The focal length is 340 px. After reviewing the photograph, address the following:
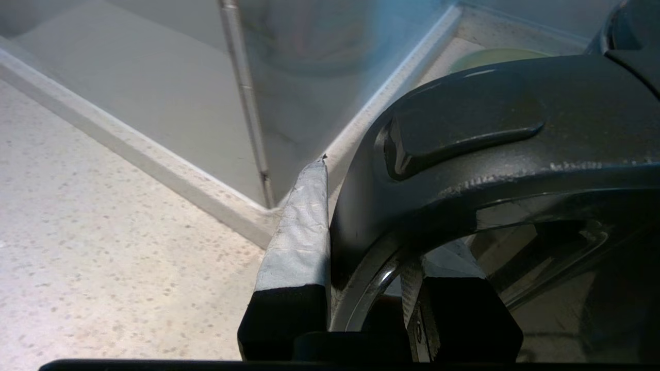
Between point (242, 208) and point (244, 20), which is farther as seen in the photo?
point (242, 208)

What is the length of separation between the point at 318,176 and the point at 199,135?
0.149 m

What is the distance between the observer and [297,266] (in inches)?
3.34

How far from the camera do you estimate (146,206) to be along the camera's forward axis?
12.11 inches

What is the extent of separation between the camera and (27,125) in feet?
1.171

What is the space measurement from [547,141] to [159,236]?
300 millimetres

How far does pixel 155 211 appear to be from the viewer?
0.305 m

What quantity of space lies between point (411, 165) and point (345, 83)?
0.207 m

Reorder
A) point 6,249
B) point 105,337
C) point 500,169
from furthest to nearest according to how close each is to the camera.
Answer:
point 6,249, point 105,337, point 500,169

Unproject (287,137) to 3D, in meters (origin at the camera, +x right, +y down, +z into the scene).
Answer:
(-0.030, -0.036, 0.226)

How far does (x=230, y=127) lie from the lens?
20.1cm

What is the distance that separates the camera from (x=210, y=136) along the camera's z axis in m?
0.226

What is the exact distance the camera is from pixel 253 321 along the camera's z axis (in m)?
0.072

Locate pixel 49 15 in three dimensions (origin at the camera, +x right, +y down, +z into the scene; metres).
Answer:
(-0.207, -0.128, 0.241)

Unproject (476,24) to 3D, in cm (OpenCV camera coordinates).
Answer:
(19.1, -22.3, 44.4)

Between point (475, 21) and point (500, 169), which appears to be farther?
point (475, 21)

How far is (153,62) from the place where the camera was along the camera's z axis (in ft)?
0.652

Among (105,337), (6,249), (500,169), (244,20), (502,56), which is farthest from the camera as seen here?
(502,56)

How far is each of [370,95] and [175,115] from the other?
0.186m

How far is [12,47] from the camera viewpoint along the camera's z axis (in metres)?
0.339

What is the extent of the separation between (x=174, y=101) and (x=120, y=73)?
5.7 cm

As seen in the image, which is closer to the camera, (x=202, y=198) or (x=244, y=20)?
(x=244, y=20)
